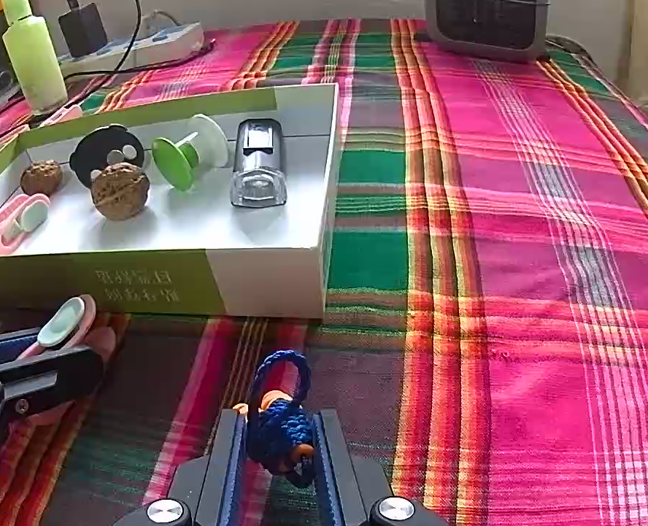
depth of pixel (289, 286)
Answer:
Around 15.4 cm.
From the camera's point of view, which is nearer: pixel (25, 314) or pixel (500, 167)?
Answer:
That would be pixel (25, 314).
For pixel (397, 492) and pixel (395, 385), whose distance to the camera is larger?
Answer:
Farther: pixel (395, 385)
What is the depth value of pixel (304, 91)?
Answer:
That's 24.9 cm.
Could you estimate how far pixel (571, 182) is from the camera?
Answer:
It's about 22.5 cm away.
